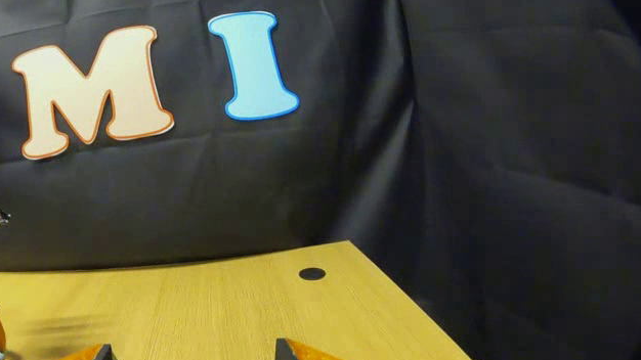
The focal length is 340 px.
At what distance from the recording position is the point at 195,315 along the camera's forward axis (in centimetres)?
52.4

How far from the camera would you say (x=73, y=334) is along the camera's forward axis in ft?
1.307

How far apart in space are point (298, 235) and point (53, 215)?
0.617m

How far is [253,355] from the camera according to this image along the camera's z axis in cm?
43.7

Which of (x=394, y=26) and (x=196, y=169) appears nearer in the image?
(x=196, y=169)

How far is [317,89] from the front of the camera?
0.761 meters

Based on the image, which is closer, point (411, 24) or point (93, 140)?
point (93, 140)

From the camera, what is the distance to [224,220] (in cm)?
74.3

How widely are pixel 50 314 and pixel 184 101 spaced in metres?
0.611

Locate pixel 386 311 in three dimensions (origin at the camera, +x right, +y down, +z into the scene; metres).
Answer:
(0.139, 0.257, 0.552)

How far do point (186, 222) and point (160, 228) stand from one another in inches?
2.62

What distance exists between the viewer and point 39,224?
22.26 inches

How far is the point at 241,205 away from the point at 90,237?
0.382 metres

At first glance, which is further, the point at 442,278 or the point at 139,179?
the point at 442,278

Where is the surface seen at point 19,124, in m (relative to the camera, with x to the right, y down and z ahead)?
(-0.672, -0.175, 0.516)

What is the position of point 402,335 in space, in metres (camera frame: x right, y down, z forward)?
(0.159, 0.273, 0.477)

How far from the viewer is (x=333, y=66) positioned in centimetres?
76.3

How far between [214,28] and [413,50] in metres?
0.508

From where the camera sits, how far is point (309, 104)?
761mm

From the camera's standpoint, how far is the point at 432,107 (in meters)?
0.800

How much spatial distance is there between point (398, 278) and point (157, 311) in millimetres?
678
